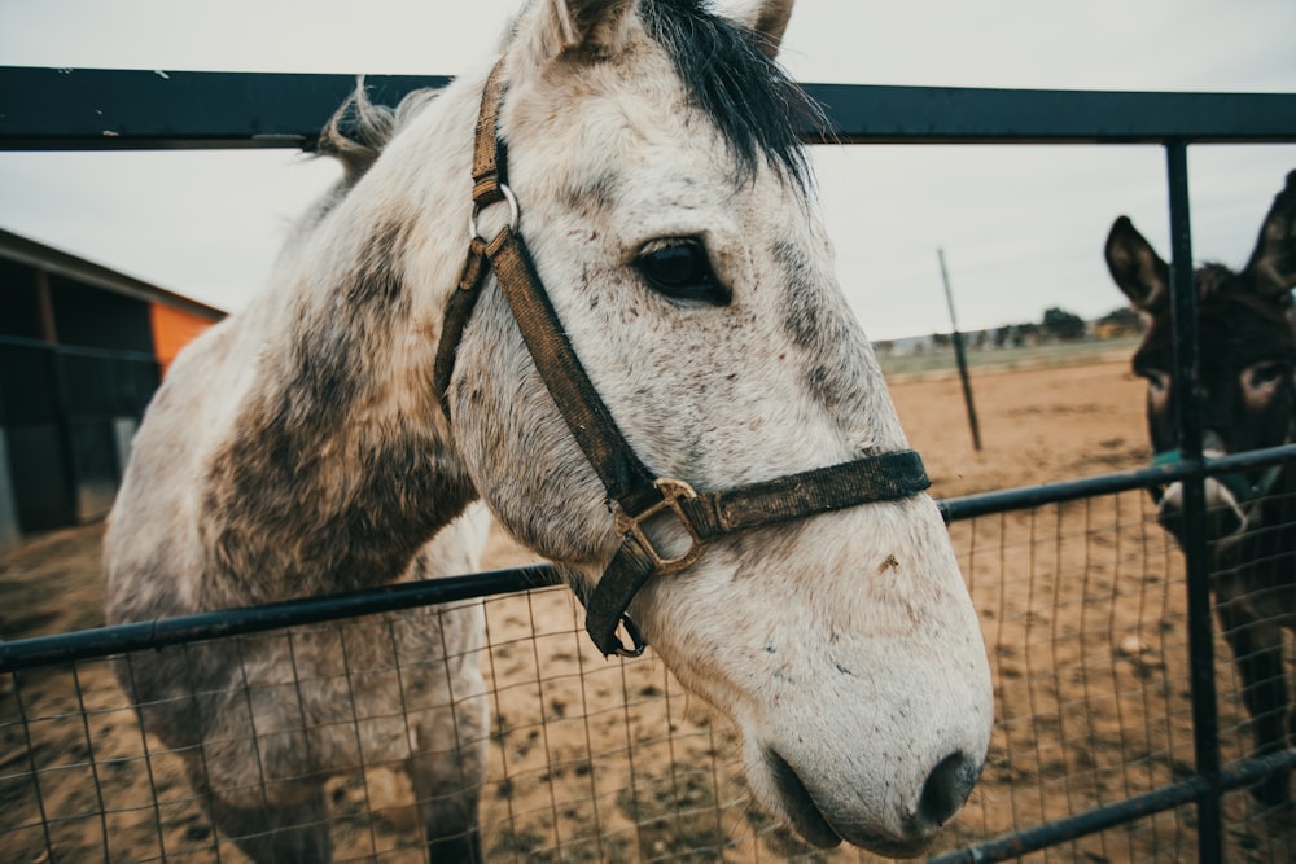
The distance from the camera to the metal buckle near (664, 504) is 45.3 cm.
The distance from the camera to point (651, 162) is 47.0 cm.
The distance from the camera to point (734, 126) is 48.6 cm.
The distance from the camera to point (687, 530) is 45.4 cm.
The distance from the camera to point (797, 549) is 44.7 cm.
